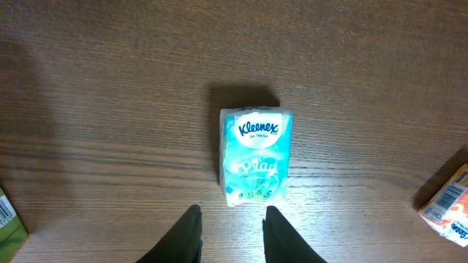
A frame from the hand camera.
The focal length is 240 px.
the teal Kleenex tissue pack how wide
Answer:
about 5.3cm
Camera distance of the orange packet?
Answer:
about 24.4cm
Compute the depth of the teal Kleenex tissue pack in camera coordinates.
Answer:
about 17.8cm
